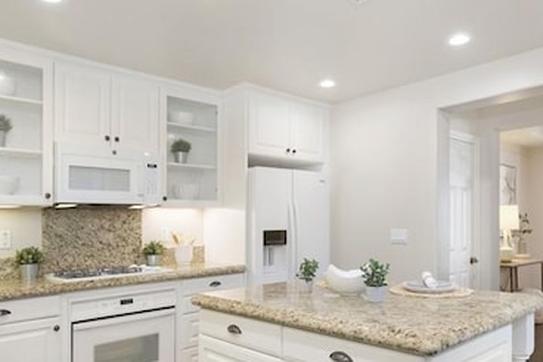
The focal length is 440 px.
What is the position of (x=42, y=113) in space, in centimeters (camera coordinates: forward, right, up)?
(315, -158, 46)

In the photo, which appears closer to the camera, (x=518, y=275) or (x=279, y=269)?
(x=279, y=269)

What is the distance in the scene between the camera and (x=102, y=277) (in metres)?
3.07

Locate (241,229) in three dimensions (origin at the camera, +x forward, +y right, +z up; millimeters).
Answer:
(3731, -253, -421)

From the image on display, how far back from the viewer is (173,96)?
378cm

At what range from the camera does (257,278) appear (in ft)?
12.1

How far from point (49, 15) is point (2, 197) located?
46.1 inches

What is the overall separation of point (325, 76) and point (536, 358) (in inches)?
129

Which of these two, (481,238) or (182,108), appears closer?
(182,108)

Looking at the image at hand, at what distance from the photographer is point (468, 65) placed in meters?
3.41

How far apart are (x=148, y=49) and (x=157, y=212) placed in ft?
4.72

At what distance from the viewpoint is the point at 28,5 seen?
2.49 m

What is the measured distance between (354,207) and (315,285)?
6.70 ft

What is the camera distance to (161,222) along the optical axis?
393 centimetres

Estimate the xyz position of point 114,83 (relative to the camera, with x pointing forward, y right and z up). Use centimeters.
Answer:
(343, -118, 72)

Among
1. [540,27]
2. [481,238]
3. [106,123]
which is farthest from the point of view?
[481,238]

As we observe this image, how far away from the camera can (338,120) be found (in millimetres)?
4474

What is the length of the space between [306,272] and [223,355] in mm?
542

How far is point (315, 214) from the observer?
4112mm

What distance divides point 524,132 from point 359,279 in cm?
498

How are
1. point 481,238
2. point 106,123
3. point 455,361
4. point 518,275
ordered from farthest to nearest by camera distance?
point 518,275
point 481,238
point 106,123
point 455,361

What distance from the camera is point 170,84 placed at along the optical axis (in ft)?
12.3
